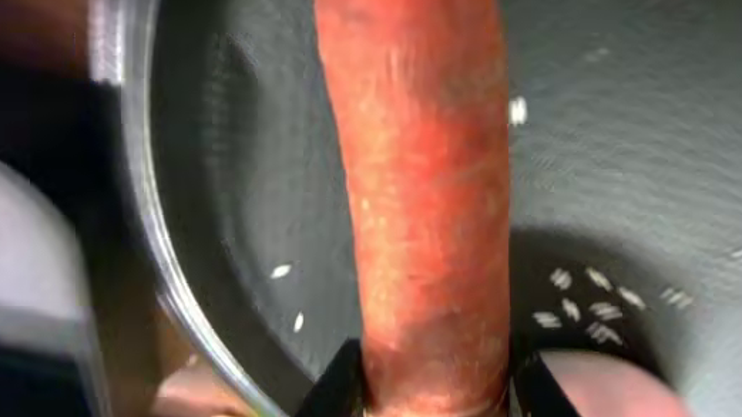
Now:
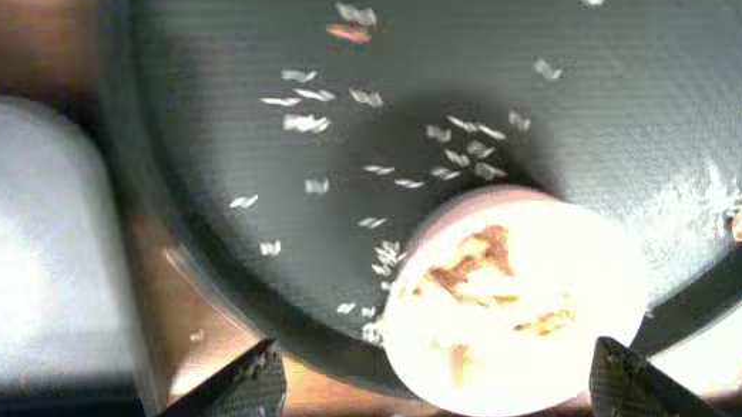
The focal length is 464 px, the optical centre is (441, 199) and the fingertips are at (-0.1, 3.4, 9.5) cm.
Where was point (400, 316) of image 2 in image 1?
out of view
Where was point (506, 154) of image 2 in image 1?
[635, 323]
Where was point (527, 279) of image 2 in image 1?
out of view
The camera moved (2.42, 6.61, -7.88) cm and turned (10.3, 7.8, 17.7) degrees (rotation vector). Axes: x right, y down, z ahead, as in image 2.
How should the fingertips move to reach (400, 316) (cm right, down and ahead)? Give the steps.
Match in image 1: out of view, so can't triangulate
Depth: about 21.1 cm
Right of the camera = (x - centre x) * depth / focal length = (400 - 441) * 21.1 / 464 = -1.9 cm
Down from the camera = (y - centre y) * depth / focal length = (316 - 199) * 21.1 / 464 = 5.3 cm
From the fingertips = (right, down, depth) - fingertips = (-1.9, 5.3, 21.1) - (-0.1, 3.4, 9.5) = (-1.8, 1.9, 11.6) cm
Between the fingers? no
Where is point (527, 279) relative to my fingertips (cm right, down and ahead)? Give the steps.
Match in image 1: out of view, so can't triangulate
Depth: about 23.0 cm
Right of the camera = (x - centre x) * depth / focal length = (527 - 441) * 23.0 / 464 = 4.3 cm
Down from the camera = (y - centre y) * depth / focal length = (279 - 199) * 23.0 / 464 = 4.0 cm
From the fingertips = (right, down, depth) - fingertips = (4.3, 4.0, 23.0) - (-0.1, 3.4, 9.5) = (4.4, 0.6, 13.5) cm
Between the fingers? no
